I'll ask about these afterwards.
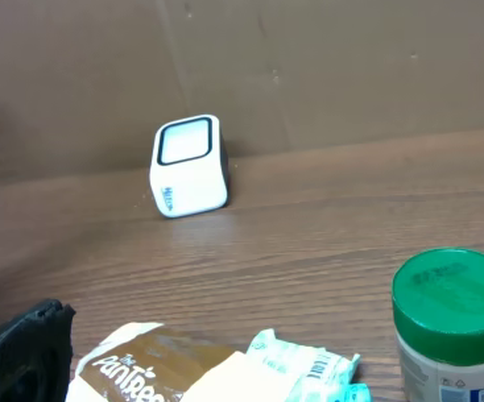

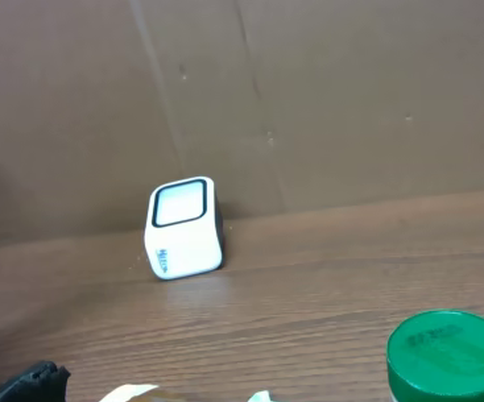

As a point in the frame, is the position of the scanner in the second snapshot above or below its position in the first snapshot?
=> below
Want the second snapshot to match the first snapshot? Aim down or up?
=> down
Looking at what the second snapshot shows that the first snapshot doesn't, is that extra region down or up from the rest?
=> up
